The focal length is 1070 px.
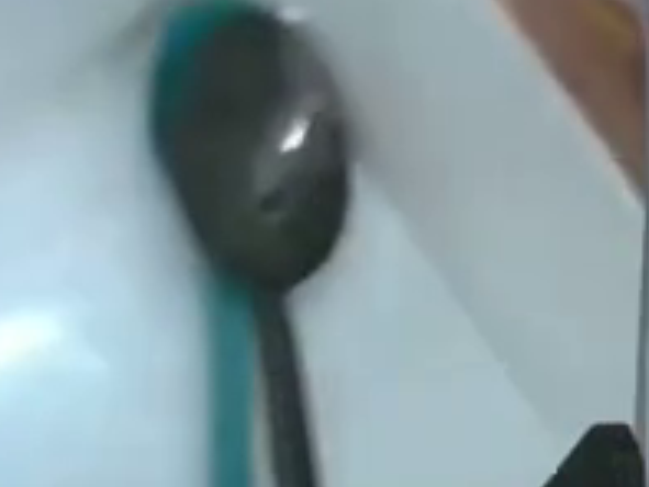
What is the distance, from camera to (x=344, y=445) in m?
0.263

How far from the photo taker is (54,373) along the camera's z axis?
253 millimetres

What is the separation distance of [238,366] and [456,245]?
0.061 m

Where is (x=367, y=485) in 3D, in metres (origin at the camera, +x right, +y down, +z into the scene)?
(0.011, 0.059, 0.261)

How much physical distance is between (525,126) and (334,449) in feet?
0.298

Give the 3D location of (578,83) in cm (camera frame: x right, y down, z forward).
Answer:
(7.7, -4.9, 31.9)

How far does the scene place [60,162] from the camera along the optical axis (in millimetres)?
269

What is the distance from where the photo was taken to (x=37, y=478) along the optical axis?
0.245 meters

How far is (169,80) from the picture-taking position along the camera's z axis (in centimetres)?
26.2

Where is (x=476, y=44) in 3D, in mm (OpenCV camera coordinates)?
(33, -44, 234)

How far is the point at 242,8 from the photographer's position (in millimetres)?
271

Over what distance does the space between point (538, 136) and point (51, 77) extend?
0.115 metres

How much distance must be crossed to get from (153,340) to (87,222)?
32 mm

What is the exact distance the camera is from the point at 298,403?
0.250 m

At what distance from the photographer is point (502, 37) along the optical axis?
0.744 feet

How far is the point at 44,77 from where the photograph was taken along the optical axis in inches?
10.51
